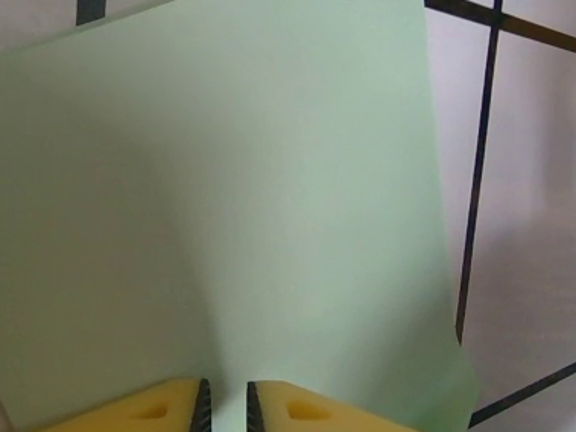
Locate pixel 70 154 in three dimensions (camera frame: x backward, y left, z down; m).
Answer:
(-0.073, 0.028, -0.008)

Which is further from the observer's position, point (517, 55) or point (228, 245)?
point (517, 55)

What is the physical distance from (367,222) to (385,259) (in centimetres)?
1.1

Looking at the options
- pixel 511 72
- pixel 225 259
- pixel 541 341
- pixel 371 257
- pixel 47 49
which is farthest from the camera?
pixel 541 341

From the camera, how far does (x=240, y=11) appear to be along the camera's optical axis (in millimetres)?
89

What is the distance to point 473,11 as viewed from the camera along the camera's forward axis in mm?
133

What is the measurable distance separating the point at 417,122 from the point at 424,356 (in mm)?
54

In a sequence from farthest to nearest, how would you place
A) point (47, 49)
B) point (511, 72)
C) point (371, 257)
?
1. point (511, 72)
2. point (371, 257)
3. point (47, 49)

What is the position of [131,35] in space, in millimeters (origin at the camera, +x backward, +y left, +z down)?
(-77, 21, -24)

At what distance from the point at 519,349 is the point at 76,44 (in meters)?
0.151

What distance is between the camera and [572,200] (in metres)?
0.187

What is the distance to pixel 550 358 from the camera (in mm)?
195

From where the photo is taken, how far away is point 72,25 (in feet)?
0.232

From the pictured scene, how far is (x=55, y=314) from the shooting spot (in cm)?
7.6

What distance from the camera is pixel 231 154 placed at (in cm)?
9.2

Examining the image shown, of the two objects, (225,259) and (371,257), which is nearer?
(225,259)

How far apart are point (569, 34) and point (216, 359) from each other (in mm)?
134

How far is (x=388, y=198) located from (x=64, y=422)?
7.4 centimetres

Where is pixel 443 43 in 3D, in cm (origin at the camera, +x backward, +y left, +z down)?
(-12.7, -3.2, -3.6)

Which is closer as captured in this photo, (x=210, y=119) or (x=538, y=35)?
(x=210, y=119)

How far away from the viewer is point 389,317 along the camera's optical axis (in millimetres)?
130

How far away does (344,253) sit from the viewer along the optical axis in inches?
4.55
